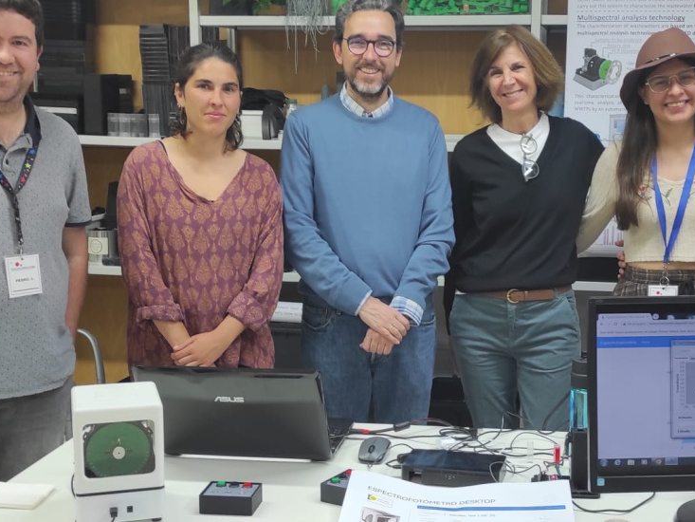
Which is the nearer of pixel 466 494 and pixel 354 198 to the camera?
pixel 466 494

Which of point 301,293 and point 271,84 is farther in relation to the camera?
point 271,84

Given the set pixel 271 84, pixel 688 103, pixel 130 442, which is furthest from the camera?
pixel 271 84

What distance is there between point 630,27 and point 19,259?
2398mm

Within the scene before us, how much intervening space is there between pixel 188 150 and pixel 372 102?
57cm

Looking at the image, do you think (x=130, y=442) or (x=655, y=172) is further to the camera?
(x=655, y=172)

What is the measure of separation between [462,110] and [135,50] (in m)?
1.53

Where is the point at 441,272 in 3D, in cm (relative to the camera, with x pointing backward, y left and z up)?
(-244, -28, -4)

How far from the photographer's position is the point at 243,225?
7.47ft

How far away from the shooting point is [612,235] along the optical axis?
10.7ft

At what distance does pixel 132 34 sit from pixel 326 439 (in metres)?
2.70

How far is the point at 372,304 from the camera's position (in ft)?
7.70

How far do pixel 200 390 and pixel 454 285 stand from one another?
3.74ft

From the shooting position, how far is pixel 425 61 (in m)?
3.66

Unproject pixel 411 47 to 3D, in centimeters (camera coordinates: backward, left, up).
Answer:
(-366, -28, 94)

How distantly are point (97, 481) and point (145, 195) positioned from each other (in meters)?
1.01

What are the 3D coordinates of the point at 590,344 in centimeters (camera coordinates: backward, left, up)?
(-141, -42, -14)

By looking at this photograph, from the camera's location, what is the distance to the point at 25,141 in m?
2.10

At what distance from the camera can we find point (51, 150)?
7.17 ft

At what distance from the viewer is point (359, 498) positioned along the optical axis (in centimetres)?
153

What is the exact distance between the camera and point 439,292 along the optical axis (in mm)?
3618

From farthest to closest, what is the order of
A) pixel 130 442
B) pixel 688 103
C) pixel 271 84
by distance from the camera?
pixel 271 84 > pixel 688 103 > pixel 130 442

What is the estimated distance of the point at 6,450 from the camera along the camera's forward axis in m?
2.14
